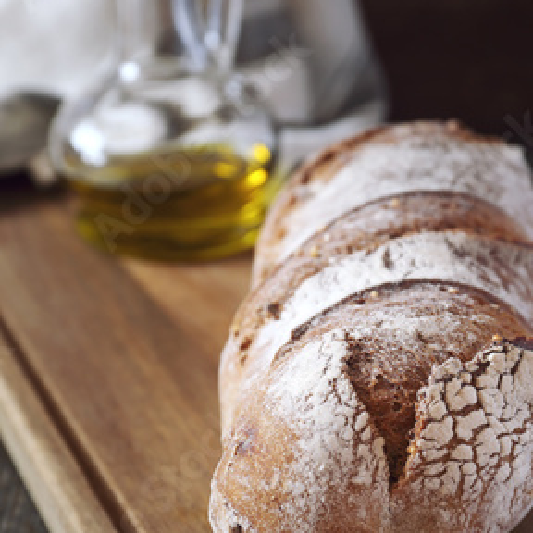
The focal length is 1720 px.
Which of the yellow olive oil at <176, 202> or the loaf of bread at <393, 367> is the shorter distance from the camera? the loaf of bread
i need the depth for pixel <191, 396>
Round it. 75 cm
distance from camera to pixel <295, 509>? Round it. 59 cm
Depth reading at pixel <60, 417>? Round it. 74 cm
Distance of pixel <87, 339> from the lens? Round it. 80 cm
